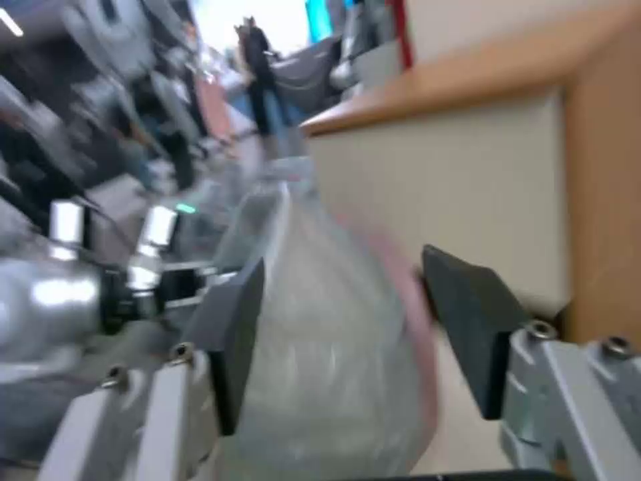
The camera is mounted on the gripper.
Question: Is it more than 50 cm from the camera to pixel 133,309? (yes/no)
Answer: no

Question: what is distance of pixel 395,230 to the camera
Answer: around 44.3 cm

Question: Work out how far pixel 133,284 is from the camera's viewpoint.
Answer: around 36.5 cm

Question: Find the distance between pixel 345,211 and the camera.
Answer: around 51.6 cm

